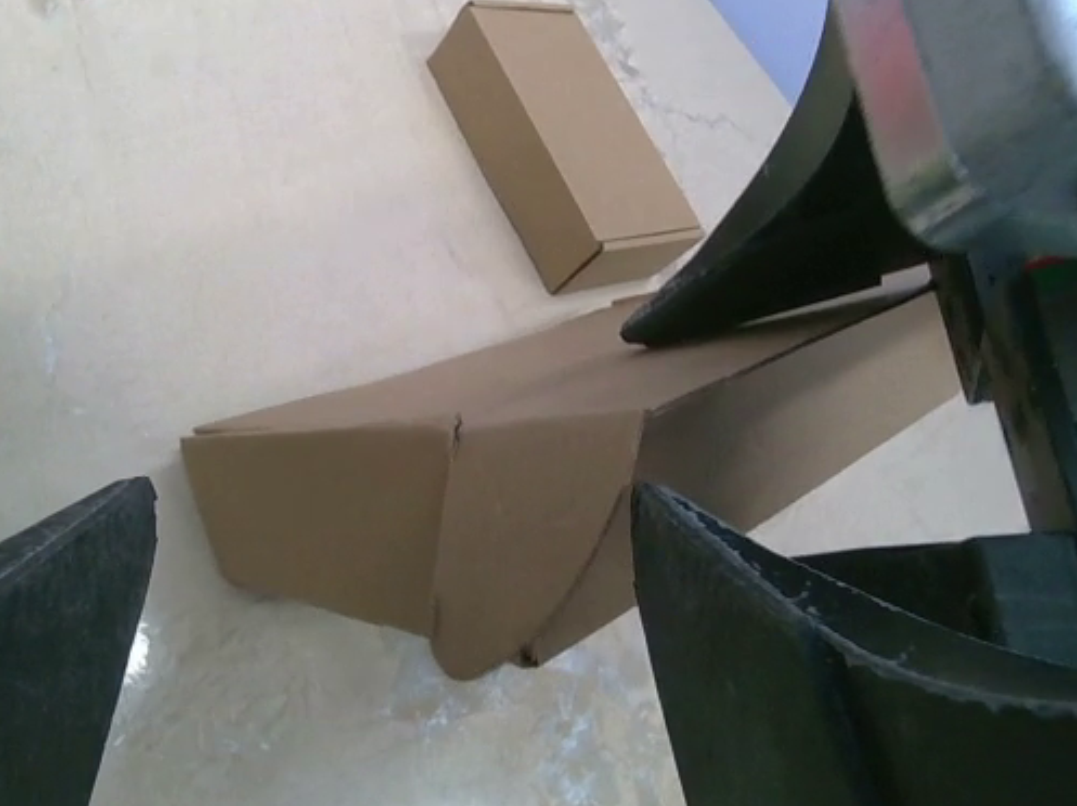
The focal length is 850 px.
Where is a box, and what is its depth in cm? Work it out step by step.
Location: (592, 202)
Edges: (482, 3), (635, 277)
Size in pixels = √((635 − 482)² + (277 − 3)²) = 314 px
Real size ≈ 19.1 cm
Depth = focal length × real size / size in pixels = 850 × 19.1 / 314 = 51.7 cm
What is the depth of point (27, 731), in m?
0.10
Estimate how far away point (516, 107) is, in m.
0.49
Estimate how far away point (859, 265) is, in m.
0.19
